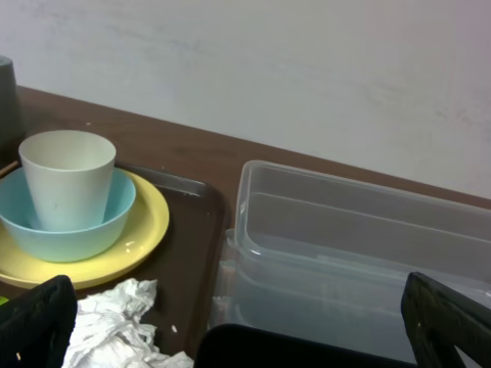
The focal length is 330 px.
Should the gripper move right or left so that it ends up closer to the cup?
Answer: left
which way would the light blue bowl at x=65, y=245 have to go, left or right, to be in the middle of the frame horizontally?
Answer: right
